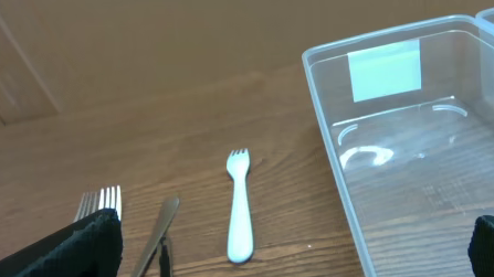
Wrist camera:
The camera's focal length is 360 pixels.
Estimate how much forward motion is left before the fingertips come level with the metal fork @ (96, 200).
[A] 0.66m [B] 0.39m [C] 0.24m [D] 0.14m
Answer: C
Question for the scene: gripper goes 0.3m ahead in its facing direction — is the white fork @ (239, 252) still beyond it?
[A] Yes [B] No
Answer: B
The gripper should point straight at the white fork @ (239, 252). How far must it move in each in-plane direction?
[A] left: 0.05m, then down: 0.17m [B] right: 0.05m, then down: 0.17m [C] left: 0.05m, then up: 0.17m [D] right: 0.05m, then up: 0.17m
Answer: A
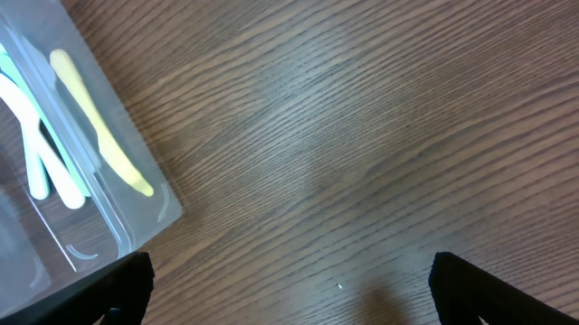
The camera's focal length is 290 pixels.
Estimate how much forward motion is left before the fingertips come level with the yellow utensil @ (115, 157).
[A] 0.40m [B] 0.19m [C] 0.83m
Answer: B
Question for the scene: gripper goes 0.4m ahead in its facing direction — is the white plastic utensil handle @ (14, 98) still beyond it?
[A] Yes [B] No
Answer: B
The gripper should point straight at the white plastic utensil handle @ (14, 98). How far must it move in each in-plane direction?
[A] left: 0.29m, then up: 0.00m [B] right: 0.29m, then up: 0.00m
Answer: A
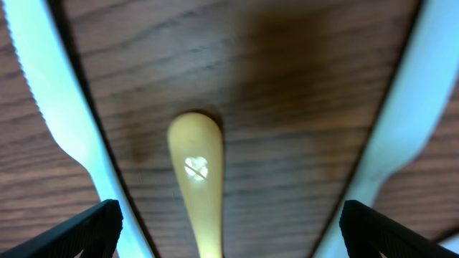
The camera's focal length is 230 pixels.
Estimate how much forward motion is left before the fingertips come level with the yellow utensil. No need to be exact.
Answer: 0.02m.
